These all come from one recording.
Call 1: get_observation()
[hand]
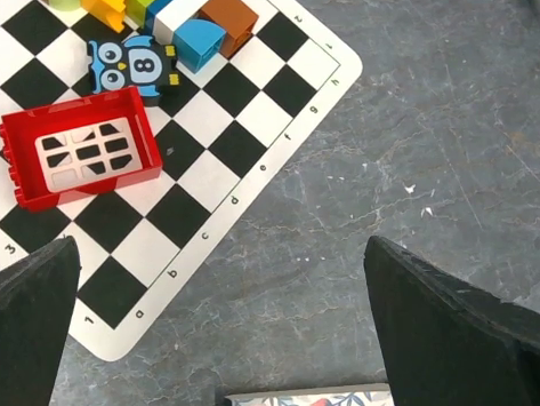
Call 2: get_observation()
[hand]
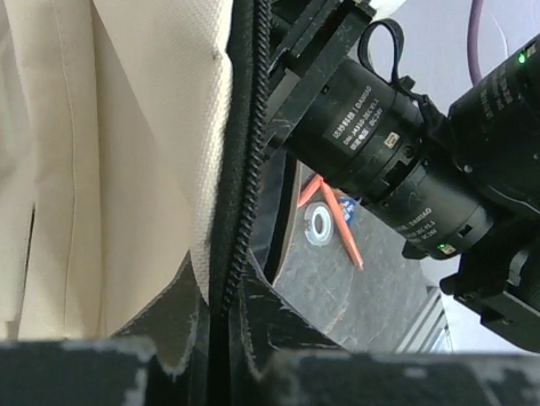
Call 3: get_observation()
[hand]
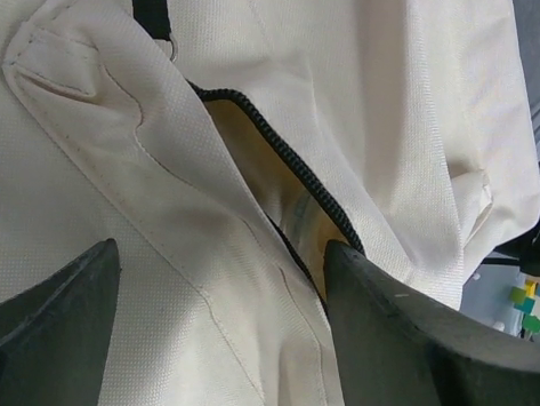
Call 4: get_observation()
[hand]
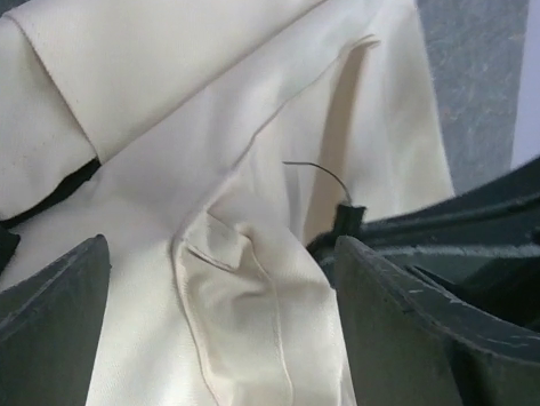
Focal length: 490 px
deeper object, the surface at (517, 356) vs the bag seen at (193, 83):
the bag seen at (193, 83)
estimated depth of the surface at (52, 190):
16.6 cm
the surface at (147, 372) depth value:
17.2 cm
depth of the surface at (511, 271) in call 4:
18.9 cm
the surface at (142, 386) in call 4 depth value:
17.1 cm
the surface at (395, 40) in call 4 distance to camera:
26.1 cm
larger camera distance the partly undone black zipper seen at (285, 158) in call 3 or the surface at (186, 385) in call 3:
the surface at (186, 385) in call 3
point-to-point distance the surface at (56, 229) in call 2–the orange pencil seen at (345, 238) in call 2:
41.2 cm
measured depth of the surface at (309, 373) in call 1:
37.9 cm
